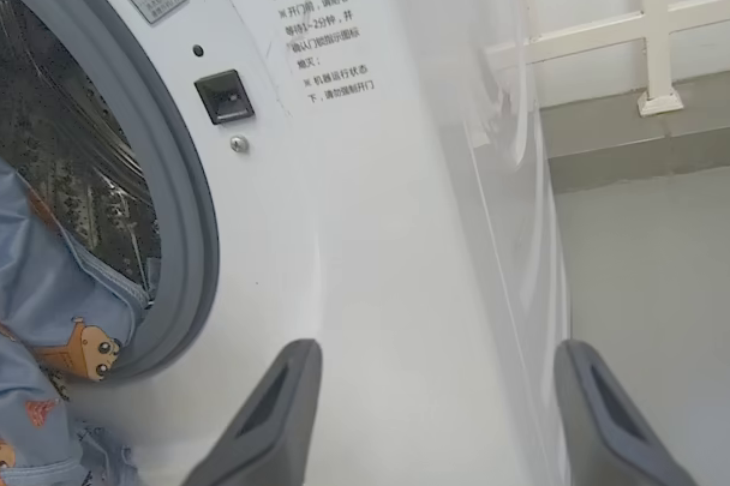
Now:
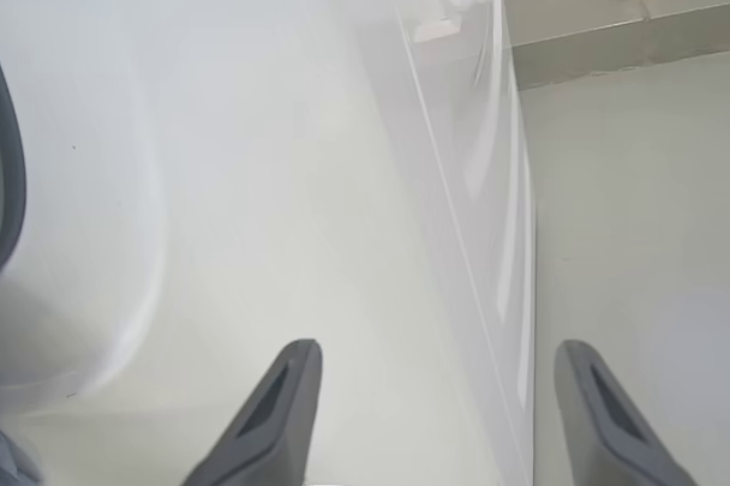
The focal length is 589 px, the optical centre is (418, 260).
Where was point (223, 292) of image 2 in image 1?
[352, 386]
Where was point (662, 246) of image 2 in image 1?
[684, 342]
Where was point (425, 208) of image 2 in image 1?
[499, 334]
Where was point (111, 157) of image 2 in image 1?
[282, 291]
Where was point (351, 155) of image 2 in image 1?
[455, 303]
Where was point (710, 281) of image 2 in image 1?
[726, 375]
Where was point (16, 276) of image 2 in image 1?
[185, 366]
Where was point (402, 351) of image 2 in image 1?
[477, 432]
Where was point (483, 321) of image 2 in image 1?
[534, 411]
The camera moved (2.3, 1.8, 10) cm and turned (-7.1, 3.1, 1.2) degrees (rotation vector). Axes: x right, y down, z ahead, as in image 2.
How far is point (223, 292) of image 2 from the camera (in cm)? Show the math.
Same point in image 1: (352, 386)
Lens distortion: small
Corrected for the turn = (352, 386) rotated by (7.1, -3.1, -1.2) degrees = (323, 314)
Parallax in x = 323 - 223 = 100 px
Pixels from centre = 323 - 418 = -95 px
Depth = (focal length · move right - pixels from centre · move ahead) / parallax = (589 · 2.3 - (-95) · 10) / 100 = (1354.7 - (-950)) / 100 = 2304.7 / 100 = 23.0 cm
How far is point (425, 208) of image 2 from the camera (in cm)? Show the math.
Same point in image 1: (499, 334)
Lens distortion: small
Corrected for the turn = (499, 334) rotated by (7.1, -3.1, -1.2) degrees = (467, 259)
Parallax in y = 259 - 208 = 51 px
Pixels from centre = 259 - 260 = -1 px
Depth = (focal length · move down - pixels from centre · move ahead) / parallax = (589 · 1.8 - (-1) · 10) / 51 = (1060.2 - (-10)) / 51 = 1070.2 / 51 = 21.0 cm
